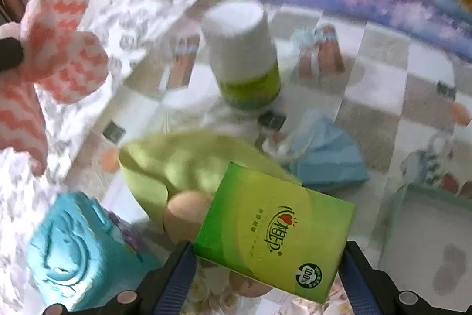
Operator: Sliding the camera sideways to centre the blue face mask, which way should it move, left or right?
Robot: right
Operator: Suppose the green tissue pack and the blue face mask were shifted, keeping their distances from the camera, so it looked straight through both. Which would be in front, the green tissue pack or the blue face mask?
Robot: the green tissue pack
